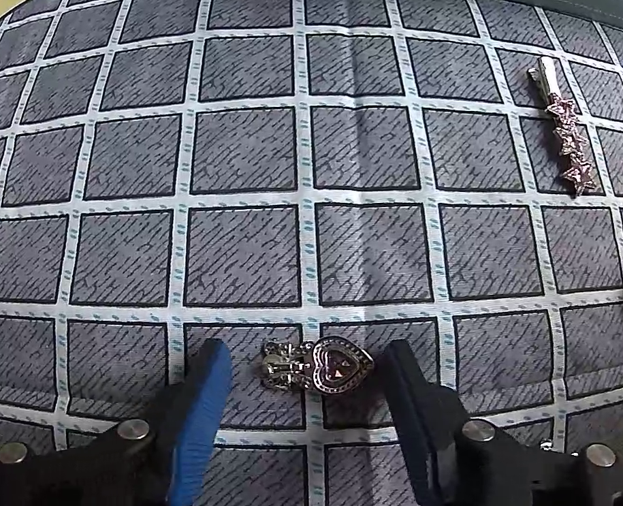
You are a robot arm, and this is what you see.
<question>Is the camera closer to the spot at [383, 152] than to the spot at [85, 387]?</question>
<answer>No</answer>
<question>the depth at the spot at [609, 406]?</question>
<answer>12.1cm</answer>
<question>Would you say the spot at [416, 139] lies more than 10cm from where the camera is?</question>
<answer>Yes</answer>
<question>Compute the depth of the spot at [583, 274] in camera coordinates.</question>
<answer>13.5cm</answer>
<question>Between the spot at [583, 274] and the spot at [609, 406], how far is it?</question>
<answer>5.2cm</answer>
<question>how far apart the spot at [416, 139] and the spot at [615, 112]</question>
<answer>11.3cm</answer>
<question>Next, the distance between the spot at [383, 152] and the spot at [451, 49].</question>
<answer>6.5cm</answer>
